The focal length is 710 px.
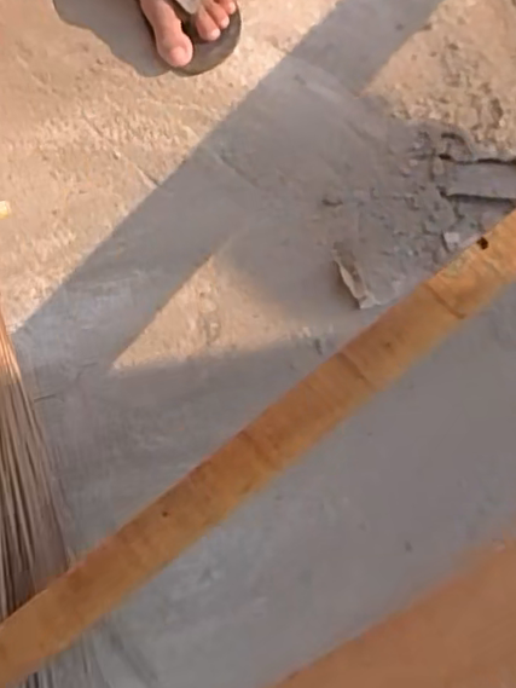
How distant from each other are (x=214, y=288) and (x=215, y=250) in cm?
3.8

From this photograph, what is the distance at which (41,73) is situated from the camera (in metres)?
0.71

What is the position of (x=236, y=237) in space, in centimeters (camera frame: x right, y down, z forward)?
(-2.3, -11.2, 73.0)

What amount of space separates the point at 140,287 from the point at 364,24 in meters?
0.40

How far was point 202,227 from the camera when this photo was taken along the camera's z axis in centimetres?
72.5

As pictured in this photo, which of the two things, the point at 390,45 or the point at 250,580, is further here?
the point at 390,45

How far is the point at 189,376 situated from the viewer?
0.71m

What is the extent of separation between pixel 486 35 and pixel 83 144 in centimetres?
47.7

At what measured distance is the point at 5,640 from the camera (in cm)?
50.9

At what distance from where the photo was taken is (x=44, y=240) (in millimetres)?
700

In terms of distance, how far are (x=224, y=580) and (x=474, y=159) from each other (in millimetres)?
473

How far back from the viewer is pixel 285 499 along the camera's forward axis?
2.323ft

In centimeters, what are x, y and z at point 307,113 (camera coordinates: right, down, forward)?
(5.5, -25.1, 75.3)

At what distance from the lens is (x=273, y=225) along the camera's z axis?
737 millimetres

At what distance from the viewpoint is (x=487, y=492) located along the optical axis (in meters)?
0.74

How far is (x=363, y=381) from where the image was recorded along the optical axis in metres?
0.51

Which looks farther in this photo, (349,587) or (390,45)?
(390,45)

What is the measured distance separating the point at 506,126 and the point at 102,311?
0.47 meters

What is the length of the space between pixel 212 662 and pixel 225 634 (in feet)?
0.07

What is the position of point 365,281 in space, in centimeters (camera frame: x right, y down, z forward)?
(10.4, -6.8, 73.1)
